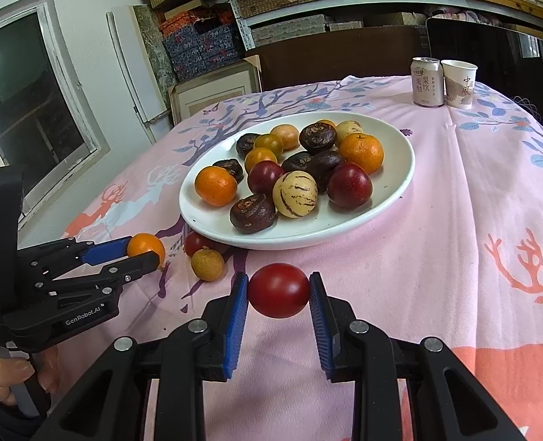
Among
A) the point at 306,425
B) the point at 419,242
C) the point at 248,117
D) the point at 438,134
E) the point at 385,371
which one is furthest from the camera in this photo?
the point at 248,117

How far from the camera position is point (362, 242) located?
0.19 m

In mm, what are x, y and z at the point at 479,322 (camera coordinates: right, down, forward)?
(131, 66, 108)

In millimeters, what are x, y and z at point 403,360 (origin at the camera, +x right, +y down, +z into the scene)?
(41, 45, 63)

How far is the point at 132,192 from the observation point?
0.39 m

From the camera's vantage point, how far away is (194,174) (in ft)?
0.98

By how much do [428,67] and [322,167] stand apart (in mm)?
328

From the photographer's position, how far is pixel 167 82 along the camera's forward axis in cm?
141.0

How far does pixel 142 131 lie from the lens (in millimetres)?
1340

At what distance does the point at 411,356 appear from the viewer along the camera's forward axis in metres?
0.07

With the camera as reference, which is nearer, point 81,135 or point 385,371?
point 385,371

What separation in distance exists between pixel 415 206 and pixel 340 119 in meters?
0.18

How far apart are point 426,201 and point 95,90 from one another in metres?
1.55

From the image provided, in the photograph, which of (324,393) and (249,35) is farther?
(249,35)

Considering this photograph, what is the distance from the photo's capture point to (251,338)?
158 millimetres

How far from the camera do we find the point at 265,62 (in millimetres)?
1128

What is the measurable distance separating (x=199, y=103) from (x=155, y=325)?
143.9 centimetres

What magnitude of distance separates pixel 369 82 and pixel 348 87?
0.06 meters

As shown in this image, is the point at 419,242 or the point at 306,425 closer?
the point at 306,425

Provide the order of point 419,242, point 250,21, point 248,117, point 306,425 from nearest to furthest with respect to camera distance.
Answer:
point 306,425 → point 419,242 → point 248,117 → point 250,21

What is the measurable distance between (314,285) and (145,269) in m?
0.14

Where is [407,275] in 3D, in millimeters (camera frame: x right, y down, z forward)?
(96, 39, 157)

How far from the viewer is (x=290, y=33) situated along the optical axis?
102.5 cm
